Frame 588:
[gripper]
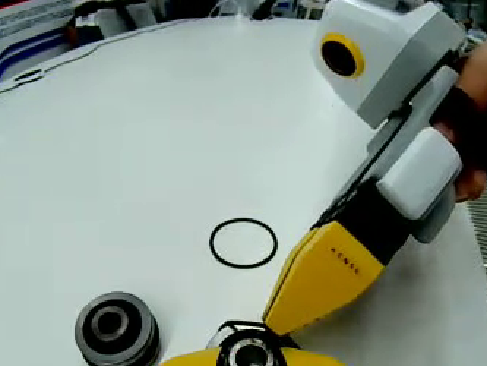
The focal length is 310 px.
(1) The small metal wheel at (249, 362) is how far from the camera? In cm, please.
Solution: 12.0cm.
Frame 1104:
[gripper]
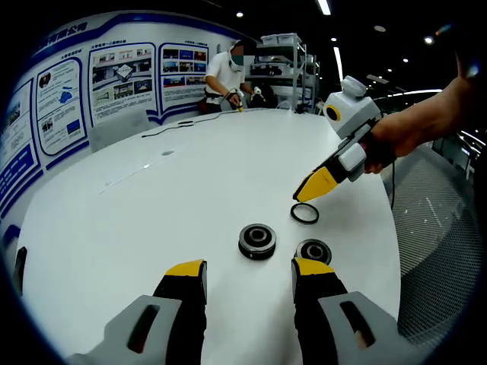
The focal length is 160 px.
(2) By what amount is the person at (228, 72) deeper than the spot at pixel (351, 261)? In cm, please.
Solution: 112.0cm.
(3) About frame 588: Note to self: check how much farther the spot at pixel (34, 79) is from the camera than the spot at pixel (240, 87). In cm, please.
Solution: 22.8cm.
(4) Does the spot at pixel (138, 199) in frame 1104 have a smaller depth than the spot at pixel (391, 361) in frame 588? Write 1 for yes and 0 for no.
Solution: 0
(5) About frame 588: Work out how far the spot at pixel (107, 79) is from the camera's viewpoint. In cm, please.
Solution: 54.7cm.
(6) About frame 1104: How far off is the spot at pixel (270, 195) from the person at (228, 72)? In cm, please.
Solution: 151.7cm.
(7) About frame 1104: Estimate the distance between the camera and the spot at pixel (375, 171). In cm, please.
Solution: 19.0cm.
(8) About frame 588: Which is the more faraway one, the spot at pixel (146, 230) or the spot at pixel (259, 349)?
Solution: The spot at pixel (146, 230).
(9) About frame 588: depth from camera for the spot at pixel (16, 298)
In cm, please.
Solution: 15.4cm.
